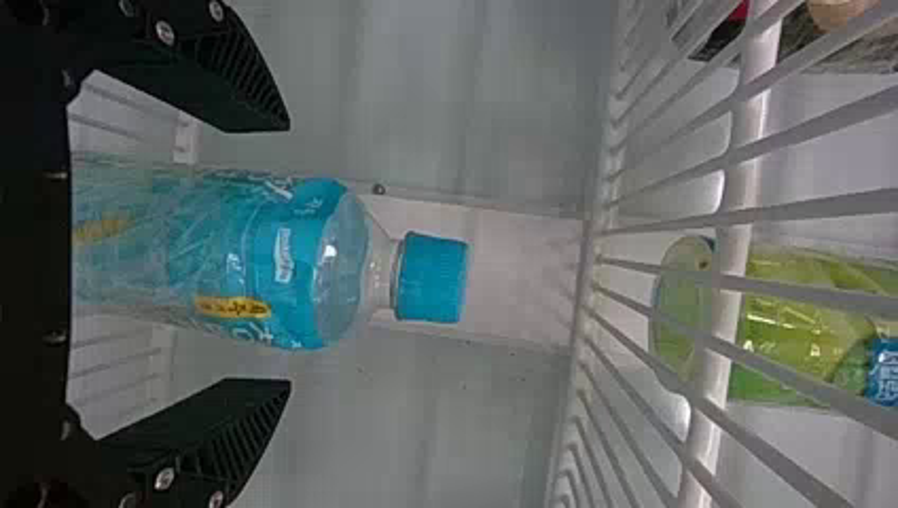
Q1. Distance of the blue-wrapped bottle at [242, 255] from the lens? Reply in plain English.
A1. The blue-wrapped bottle at [242, 255] has a depth from the camera of 14.3 cm.

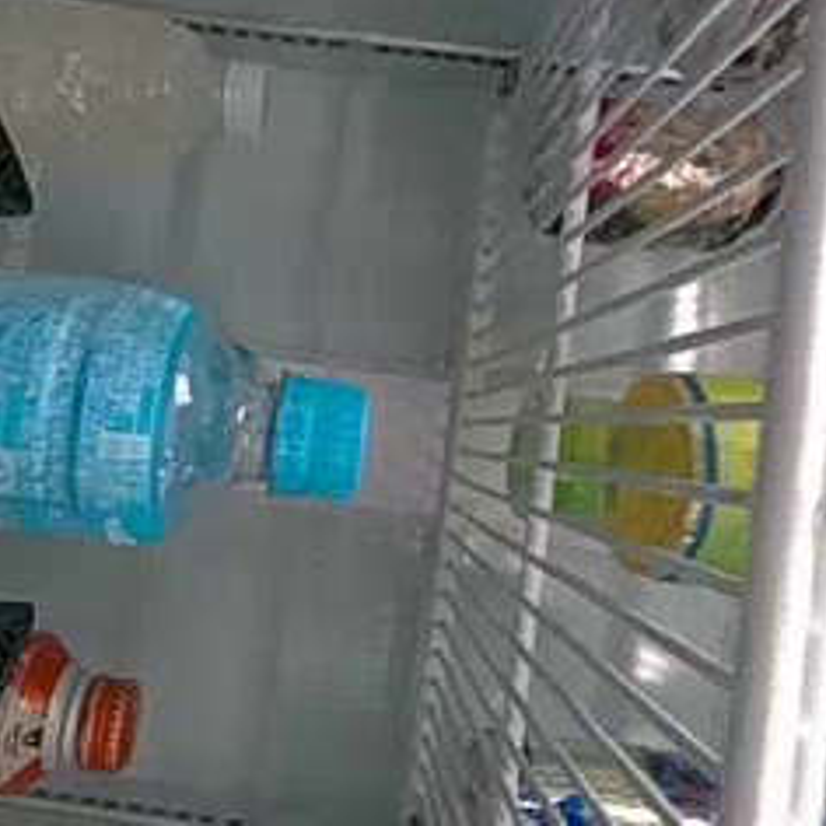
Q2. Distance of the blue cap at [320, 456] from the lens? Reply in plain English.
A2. The blue cap at [320, 456] has a depth from the camera of 19.1 cm.

